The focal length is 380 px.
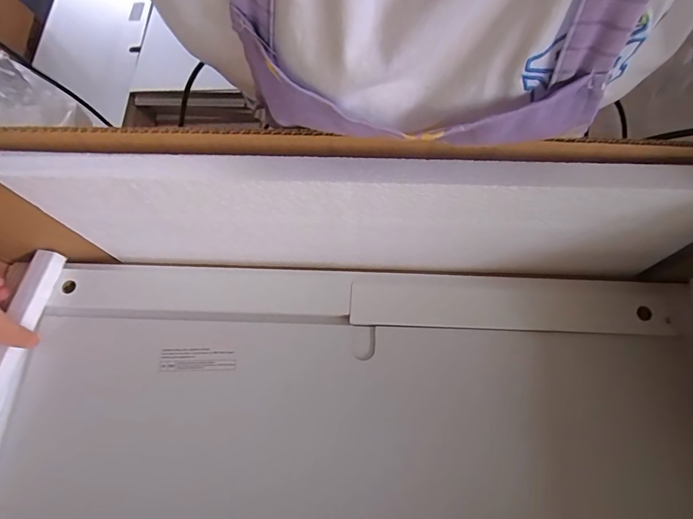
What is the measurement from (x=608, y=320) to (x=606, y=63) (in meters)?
0.282

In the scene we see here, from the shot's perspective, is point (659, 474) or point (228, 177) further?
point (659, 474)

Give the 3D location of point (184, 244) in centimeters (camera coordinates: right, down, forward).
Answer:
(-16.0, -1.3, 39.1)

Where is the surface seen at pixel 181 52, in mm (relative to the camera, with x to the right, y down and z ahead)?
(-553, -692, 1386)

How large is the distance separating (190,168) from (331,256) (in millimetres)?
159

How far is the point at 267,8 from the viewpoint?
0.202m

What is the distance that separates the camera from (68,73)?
4.019 feet

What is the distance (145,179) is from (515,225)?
29.9 centimetres

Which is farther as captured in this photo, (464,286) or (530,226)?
(464,286)

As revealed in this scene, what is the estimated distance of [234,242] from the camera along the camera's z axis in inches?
15.09

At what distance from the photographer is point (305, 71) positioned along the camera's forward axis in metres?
0.214

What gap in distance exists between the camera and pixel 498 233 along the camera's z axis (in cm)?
34.2

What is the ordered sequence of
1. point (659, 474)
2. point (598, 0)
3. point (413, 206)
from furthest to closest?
point (659, 474) > point (413, 206) > point (598, 0)

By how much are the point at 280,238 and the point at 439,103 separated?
7.87 inches

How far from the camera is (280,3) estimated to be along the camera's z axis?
19.6 cm

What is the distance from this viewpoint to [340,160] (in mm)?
290

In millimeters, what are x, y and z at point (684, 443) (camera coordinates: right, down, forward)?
(329, 180, 341)

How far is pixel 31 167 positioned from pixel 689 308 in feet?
1.961

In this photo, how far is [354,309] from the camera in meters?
0.388

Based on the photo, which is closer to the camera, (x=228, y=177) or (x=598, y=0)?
(x=598, y=0)

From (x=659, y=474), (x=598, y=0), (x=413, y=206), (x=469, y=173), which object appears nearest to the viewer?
(x=598, y=0)

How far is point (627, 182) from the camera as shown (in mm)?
269

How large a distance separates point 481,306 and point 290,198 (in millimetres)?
220
